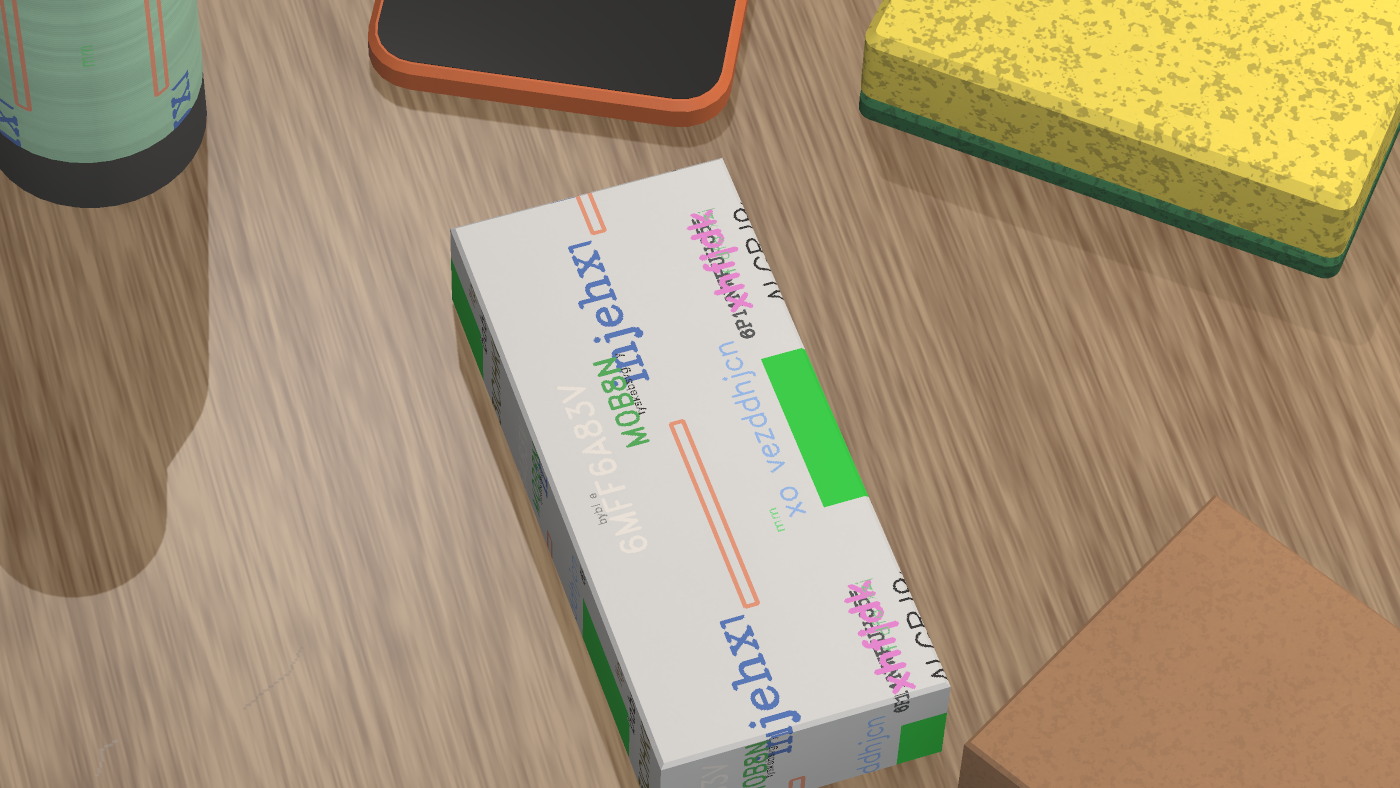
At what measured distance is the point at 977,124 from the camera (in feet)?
3.13

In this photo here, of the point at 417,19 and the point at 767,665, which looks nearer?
the point at 767,665

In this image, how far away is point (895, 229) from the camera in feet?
3.12

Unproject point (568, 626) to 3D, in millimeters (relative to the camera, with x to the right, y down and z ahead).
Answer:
(-25, 43, 899)

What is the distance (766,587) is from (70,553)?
0.439ft

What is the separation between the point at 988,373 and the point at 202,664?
0.16 meters

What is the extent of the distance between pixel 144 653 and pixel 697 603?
10.5cm

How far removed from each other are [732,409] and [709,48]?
100 mm

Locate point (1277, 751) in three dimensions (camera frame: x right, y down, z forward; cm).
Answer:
(10.3, 6.4, 86.2)

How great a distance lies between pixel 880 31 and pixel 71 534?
18.6cm

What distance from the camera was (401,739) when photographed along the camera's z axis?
88.5cm

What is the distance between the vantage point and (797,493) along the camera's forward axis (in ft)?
2.91

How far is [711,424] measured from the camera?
89.5 cm

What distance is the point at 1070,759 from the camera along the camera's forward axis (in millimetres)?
860

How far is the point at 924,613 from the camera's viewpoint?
90.3cm

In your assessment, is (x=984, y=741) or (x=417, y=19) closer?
(x=984, y=741)

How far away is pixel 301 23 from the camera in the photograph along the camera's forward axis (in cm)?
97.7

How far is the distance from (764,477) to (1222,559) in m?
0.09

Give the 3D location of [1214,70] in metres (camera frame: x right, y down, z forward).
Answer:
(0.101, -0.063, 0.944)

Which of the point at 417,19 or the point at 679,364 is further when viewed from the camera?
the point at 417,19

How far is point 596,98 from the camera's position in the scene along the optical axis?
3.149 ft
